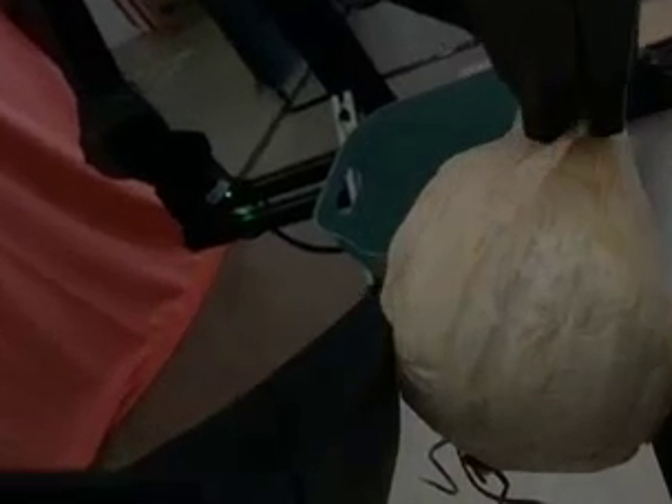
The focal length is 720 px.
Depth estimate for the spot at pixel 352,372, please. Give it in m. It's about 0.082 metres away.
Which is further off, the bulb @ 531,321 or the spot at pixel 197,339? The spot at pixel 197,339 is the more distant one.
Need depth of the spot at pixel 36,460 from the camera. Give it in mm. It's roughly 2019 millimetres from the lens.
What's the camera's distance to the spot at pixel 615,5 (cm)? Roughly 8.1 centimetres.
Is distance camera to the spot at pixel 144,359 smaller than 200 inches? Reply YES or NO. YES
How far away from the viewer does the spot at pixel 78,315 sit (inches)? I'd estimate 88.5 inches.
